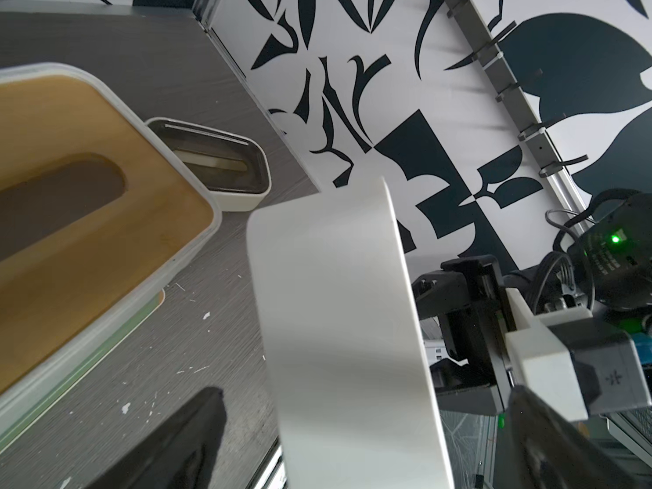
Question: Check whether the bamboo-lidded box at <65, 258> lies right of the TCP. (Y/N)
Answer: N

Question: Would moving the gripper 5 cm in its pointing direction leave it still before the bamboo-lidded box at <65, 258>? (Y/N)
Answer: Y

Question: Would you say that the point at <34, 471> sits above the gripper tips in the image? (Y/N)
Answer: N

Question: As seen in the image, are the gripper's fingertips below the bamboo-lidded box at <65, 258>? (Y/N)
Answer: Y

